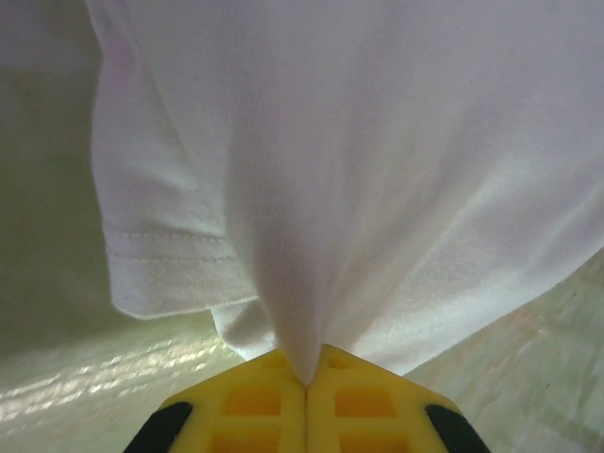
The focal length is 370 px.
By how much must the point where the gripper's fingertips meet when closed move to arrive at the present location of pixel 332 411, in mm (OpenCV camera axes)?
(4, 2, -32)

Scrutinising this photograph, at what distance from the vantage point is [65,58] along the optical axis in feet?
0.25

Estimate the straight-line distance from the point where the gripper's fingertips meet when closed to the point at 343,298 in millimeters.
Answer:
29

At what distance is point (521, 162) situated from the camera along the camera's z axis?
15.4cm

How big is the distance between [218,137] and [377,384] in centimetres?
6.6

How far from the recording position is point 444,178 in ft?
0.44

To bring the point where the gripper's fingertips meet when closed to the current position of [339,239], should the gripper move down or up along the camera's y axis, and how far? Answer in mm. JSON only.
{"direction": "up", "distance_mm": 26}

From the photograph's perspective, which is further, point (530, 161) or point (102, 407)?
point (530, 161)

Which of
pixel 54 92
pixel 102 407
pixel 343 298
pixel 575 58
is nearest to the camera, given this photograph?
pixel 54 92

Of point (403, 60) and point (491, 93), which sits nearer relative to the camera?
point (403, 60)

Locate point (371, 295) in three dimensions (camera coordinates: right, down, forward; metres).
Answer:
(0.024, 0.024, 0.129)

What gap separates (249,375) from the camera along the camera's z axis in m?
0.07

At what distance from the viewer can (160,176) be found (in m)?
0.09

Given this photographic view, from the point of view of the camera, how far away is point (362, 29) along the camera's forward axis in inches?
4.03

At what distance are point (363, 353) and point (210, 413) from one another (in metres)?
0.08

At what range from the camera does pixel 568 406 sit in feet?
1.01

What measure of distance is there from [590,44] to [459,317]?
12.4 centimetres

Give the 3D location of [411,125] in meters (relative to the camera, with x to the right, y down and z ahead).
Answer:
(0.036, -0.033, 0.121)

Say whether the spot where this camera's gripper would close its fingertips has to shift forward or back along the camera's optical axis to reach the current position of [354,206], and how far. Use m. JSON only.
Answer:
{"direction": "forward", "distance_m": 0.020}

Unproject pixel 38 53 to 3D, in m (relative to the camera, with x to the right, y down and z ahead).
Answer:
(-0.053, -0.035, 0.074)

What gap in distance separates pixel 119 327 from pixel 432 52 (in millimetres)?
124

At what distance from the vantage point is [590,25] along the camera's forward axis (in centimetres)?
14.7

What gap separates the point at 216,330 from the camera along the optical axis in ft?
0.36

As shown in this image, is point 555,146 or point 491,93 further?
point 555,146

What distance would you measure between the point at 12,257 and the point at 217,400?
55 mm

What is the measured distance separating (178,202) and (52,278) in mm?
33

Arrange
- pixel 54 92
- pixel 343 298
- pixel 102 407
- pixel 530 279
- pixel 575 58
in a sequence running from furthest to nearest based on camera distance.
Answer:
pixel 530 279
pixel 575 58
pixel 343 298
pixel 102 407
pixel 54 92
